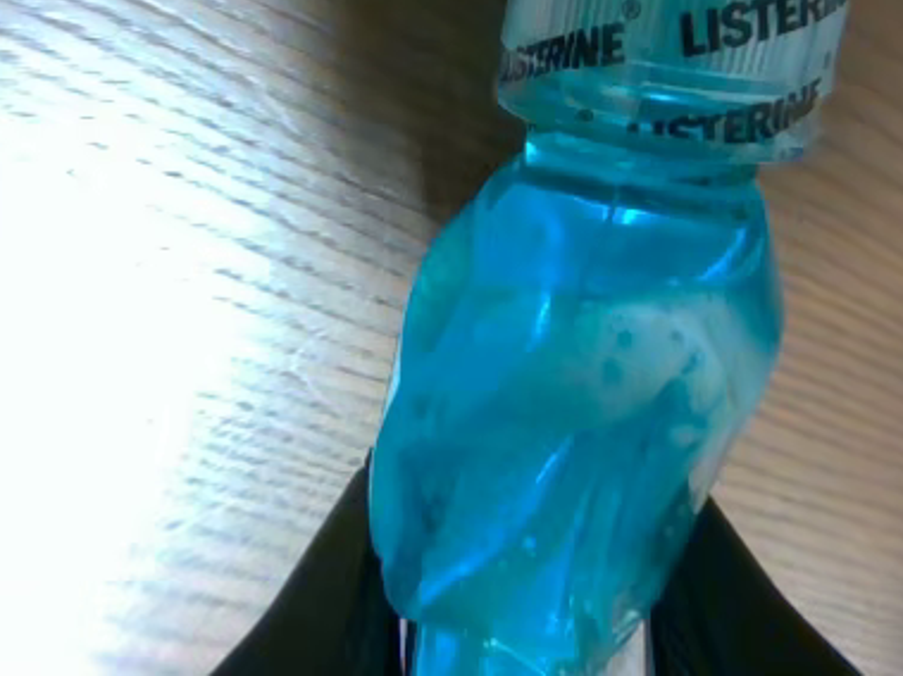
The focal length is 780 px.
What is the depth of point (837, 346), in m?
0.148
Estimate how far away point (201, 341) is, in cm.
12.3
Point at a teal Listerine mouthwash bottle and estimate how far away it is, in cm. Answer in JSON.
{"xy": [589, 343], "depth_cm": 6.1}
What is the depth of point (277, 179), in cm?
11.3
